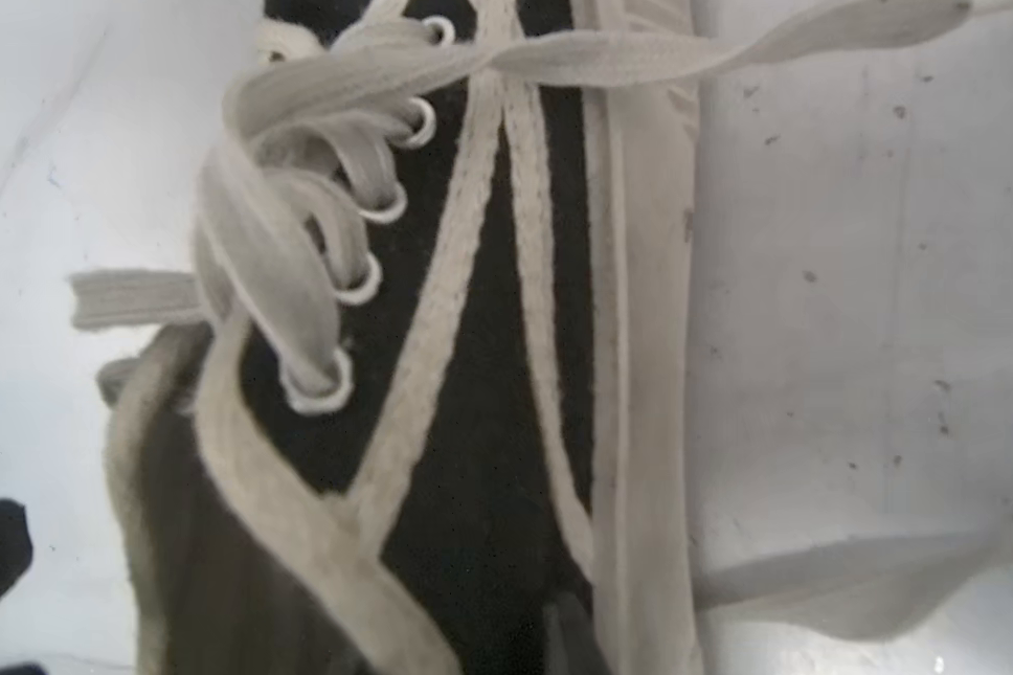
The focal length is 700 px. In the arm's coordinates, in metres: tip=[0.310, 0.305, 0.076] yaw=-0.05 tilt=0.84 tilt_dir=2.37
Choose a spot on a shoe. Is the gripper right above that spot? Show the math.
Shoe: at (484, 284)
Spot straight below the gripper: (681, 520)
Error right in the image ≈ -0.004 m
Error up in the image ≈ 0.045 m
Image right, in the arm's axes = (cos(yaw), sin(yaw)) = (cos(-0.05), sin(-0.05)) = (0.999, -0.050)
Image up, in the arm's axes = (-sin(yaw), cos(yaw)) = (0.050, 0.999)
Move = error right * image right + error up * image up = -0.004 * (0.999, -0.050) + 0.045 * (0.050, 0.999) = (-0.002, 0.045) m
New position = tip + move = (0.310, 0.305) + (-0.002, 0.045) = (0.308, 0.350) m
Distance to move = sqrt((-0.002)^2 + 0.045^2) = 0.045 m
Lined up (within 0.02 m)? 0.045 >= 0.02, so no
